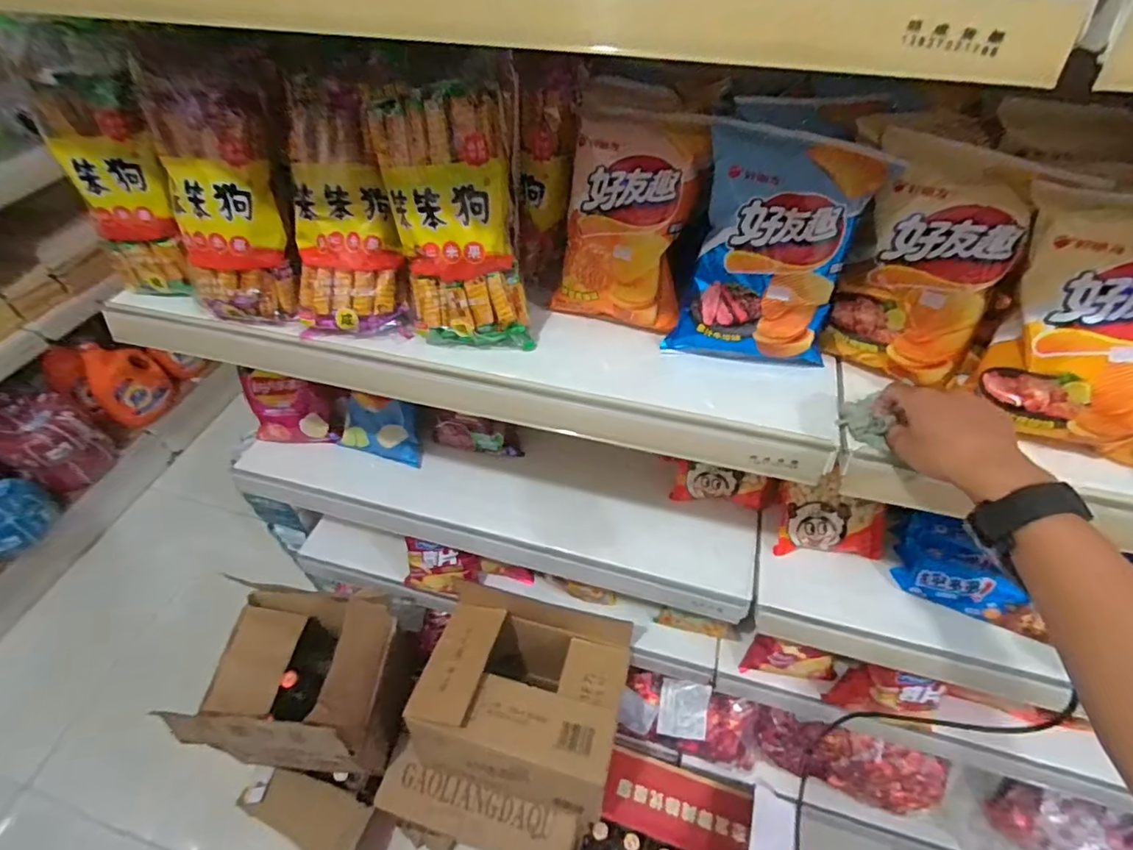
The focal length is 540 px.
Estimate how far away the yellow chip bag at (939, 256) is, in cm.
51.5
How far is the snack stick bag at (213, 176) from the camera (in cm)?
56.7
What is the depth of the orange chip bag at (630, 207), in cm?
57.2
